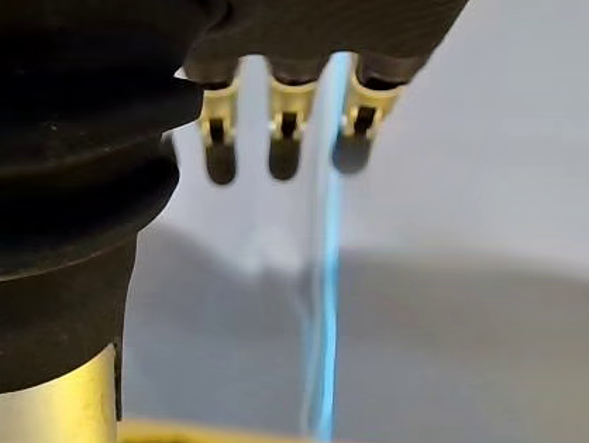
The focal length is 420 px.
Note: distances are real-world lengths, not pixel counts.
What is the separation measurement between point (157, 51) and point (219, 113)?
0.312 feet

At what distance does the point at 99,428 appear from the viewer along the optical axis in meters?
0.09

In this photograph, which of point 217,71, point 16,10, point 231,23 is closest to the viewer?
point 16,10

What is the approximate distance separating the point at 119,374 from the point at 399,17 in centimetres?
9.8

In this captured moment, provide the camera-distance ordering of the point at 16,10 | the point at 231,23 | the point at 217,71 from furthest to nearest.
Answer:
1. the point at 217,71
2. the point at 231,23
3. the point at 16,10

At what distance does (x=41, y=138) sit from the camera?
0.166 feet

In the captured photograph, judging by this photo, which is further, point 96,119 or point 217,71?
point 217,71

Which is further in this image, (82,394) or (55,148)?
(82,394)

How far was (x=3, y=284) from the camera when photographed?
6.0 centimetres

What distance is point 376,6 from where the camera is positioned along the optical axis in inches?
3.20

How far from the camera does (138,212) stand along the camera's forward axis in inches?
2.60

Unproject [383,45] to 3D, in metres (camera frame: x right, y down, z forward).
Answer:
(0.018, -0.037, 0.094)

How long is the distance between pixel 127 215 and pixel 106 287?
0.02 m

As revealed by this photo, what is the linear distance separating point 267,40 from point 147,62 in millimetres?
43

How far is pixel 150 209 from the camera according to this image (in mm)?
68

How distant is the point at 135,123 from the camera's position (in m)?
0.06

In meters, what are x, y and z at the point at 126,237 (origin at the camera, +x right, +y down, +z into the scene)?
(-0.027, 0.003, 0.066)

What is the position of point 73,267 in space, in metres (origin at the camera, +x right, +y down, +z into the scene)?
(-0.036, 0.008, 0.065)

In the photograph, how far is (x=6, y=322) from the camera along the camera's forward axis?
0.06m

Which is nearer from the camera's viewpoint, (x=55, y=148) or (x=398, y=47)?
(x=55, y=148)

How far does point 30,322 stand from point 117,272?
0.053ft

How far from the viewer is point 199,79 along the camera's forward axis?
120 mm
